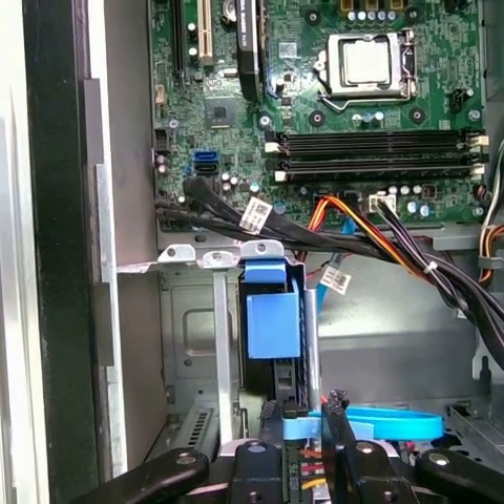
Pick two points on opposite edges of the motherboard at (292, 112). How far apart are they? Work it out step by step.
Actual size ≈ 24.3 cm
Edges: (154, 112), (482, 112)
Size in pixels = 482 - 154 = 328 px
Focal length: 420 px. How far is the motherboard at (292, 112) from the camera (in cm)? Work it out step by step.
Depth = focal length * actual size / size in pixels = 420 * 24.3 / 328 = 31.1 cm
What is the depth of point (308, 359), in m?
0.179
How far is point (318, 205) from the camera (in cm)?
27.5
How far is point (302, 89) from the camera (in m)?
0.304
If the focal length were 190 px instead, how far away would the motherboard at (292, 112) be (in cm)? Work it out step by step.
Depth = focal length * actual size / size in pixels = 190 * 24.3 / 328 = 14.1 cm
